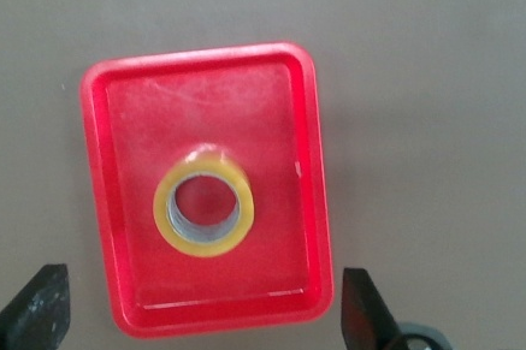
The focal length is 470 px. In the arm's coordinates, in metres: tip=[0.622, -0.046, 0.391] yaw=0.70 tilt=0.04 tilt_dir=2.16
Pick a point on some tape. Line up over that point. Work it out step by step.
Tape: pixel (204, 214)
Going straight down, the gripper lands at: (227, 135)
Error right in the picture ≈ -0.031 m
Error up in the picture ≈ -0.097 m
Picture right, in the arm's axes = (cos(yaw), sin(yaw)) = (cos(0.70), sin(0.70)) = (0.765, 0.644)
Picture up, in the arm's axes = (-sin(yaw), cos(yaw)) = (-0.644, 0.765)
Move = error right * picture right + error up * picture up = -0.031 * (0.765, 0.644) + (-0.097) * (-0.644, 0.765) = (0.039, -0.094) m
Target = tip + move = (0.622, -0.046) + (0.039, -0.094) = (0.661, -0.140) m
Length of the move = sqrt(0.039^2 + (-0.094)^2) = 0.102 m
Already lined up (within 0.02 m)? 0.102 >= 0.02, so no
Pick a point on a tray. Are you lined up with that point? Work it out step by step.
Tray: pixel (204, 55)
Going straight down, the gripper lands at: (227, 135)
Error right in the picture ≈ -0.026 m
Error up in the picture ≈ 0.095 m
Picture right, in the arm's axes = (cos(yaw), sin(yaw)) = (cos(0.70), sin(0.70)) = (0.765, 0.644)
Picture up, in the arm's axes = (-sin(yaw), cos(yaw)) = (-0.644, 0.765)
Move = error right * picture right + error up * picture up = -0.026 * (0.765, 0.644) + 0.095 * (-0.644, 0.765) = (-0.081, 0.056) m
Target = tip + move = (0.622, -0.046) + (-0.081, 0.056) = (0.541, 0.010) m
Length of the move = sqrt((-0.081)^2 + 0.056^2) = 0.098 m
Lined up (within 0.02 m)? 0.098 >= 0.02, so no
